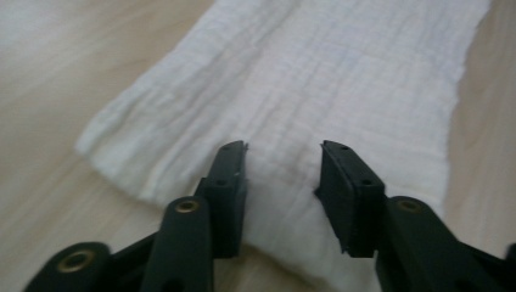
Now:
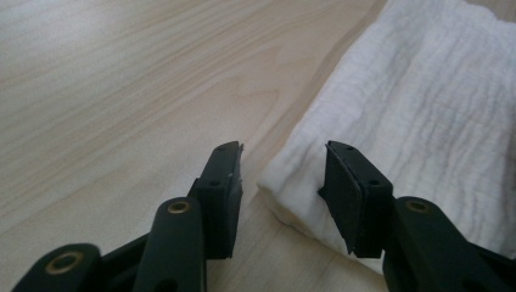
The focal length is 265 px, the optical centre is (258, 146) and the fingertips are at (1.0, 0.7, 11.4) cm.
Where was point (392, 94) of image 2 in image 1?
[271, 36]
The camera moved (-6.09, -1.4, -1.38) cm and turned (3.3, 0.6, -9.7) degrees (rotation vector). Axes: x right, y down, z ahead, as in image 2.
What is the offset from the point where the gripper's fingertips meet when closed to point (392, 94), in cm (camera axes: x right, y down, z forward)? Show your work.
In image 1: (271, 36)
Lens distortion: small
With the camera's turn undone = (271, 36) rotated by (-3.3, -0.6, 9.7) degrees = (285, 57)
Disparity in x = 285 − 392 = -107 px
Pixels from centre = 285 − 258 = 27 px
Depth = (focal length × move right − pixels from centre × move ahead) / disparity = (265 × (-6.09) − 27 × (-1.38)) / (-107) = (-1613.85 − (-37.26)) / (-107) = -1576.59 / (-107) = 14.7 cm
Right of the camera = (x − centre x) × depth / focal length = (392 − 258) × 14.7 / 265 = 7.4 cm
Down from the camera = (y − centre y) × depth / focal length = (94 − 146) × 14.7 / 265 = -2.9 cm
From the fingertips = (right, down, depth) − fingertips = (7.4, -2.9, 14.7) − (1.0, 0.7, 11.4) = (6.4, -3.6, 3.3) cm
Is that point where the fingertips would close? no
